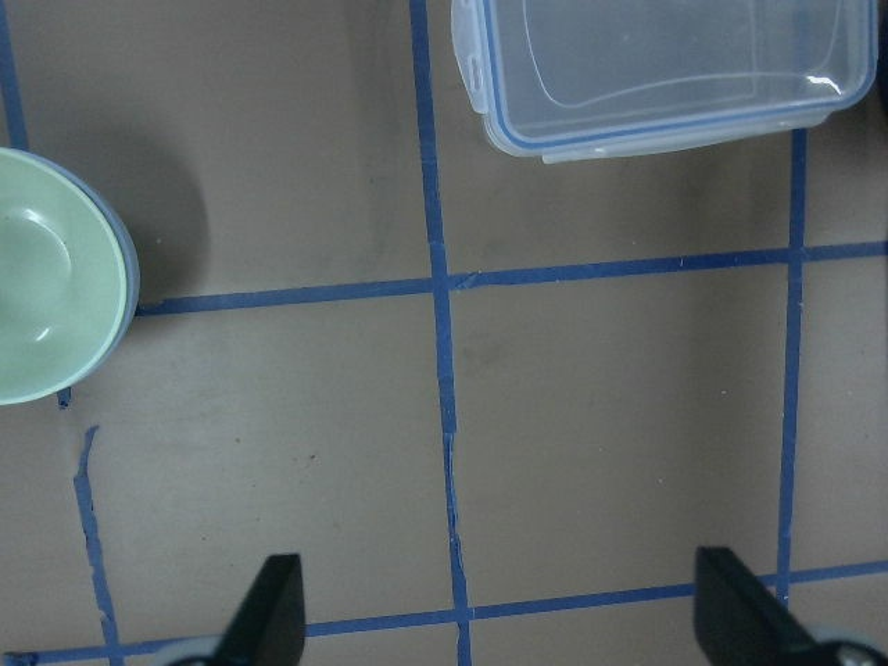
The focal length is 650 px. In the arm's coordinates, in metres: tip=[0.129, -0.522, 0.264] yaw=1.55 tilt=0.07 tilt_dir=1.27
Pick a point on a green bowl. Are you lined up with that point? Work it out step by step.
Green bowl: at (49, 276)
Going straight down, the gripper lands at: (440, 368)
Offset right in the image ≈ -0.236 m
Offset up in the image ≈ 0.068 m
Image right, in the arm's axes = (cos(yaw), sin(yaw)) = (cos(1.55), sin(1.55)) = (0.021, 1.000)
Image up, in the arm's axes = (-sin(yaw), cos(yaw)) = (-1.000, 0.021)
Move = offset right × image right + offset up × image up = -0.236 × (0.021, 1.000) + 0.068 × (-1.000, 0.021) = (-0.073, -0.235) m
Target = tip + move = (0.129, -0.522) + (-0.073, -0.235) = (0.056, -0.757) m
Distance to move = √((-0.073)² + (-0.235)²) = 0.246 m
Lined up (within 0.02 m)? 0.246 ≥ 0.02, so no
